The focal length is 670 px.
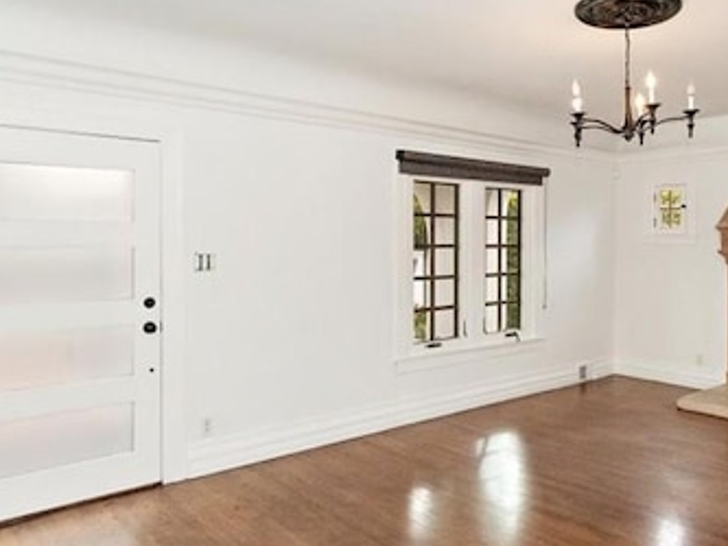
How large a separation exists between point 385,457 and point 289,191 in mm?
1945

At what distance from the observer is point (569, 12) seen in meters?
3.36

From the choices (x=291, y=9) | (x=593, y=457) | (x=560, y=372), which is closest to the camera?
(x=291, y=9)

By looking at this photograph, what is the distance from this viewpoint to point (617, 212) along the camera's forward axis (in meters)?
6.93

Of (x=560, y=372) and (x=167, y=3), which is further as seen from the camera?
(x=560, y=372)

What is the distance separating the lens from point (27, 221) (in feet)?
12.8

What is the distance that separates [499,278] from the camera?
241 inches

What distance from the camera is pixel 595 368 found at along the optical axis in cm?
678

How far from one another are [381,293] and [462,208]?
1142 mm

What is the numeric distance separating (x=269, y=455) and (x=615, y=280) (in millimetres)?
4241

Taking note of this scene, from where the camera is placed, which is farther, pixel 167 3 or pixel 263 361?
pixel 263 361

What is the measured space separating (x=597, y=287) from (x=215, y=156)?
4246 millimetres

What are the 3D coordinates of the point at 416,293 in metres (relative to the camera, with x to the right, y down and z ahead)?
(0.46, 0.17, 5.55)

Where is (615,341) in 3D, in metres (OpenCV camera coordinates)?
(2.77, 0.76, 7.00)

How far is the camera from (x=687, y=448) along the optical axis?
440cm

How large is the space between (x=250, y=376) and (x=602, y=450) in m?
2.46

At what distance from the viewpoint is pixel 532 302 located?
6.25 meters

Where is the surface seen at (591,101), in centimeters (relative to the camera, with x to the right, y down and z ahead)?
(194, -146, 540)

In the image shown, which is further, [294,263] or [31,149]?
[294,263]

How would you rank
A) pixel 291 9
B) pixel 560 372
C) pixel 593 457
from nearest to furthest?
pixel 291 9 < pixel 593 457 < pixel 560 372

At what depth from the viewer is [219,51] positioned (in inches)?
170

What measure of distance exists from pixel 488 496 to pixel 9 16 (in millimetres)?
3622

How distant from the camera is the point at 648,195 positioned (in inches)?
261
